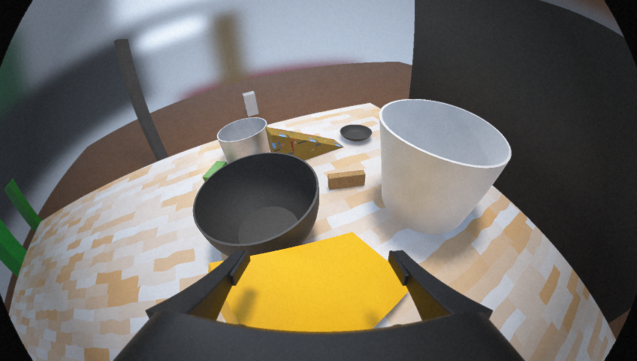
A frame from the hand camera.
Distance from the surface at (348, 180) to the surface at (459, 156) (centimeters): 21
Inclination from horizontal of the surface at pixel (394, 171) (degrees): 82
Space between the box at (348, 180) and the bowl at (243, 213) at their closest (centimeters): 6
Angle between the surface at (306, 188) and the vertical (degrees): 17
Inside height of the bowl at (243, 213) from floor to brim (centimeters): 8
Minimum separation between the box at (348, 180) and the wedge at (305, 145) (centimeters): 9
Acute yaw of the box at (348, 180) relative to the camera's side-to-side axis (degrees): 7
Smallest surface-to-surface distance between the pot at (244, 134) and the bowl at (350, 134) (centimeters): 17
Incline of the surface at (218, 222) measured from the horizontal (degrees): 64
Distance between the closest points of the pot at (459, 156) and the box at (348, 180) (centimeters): 3
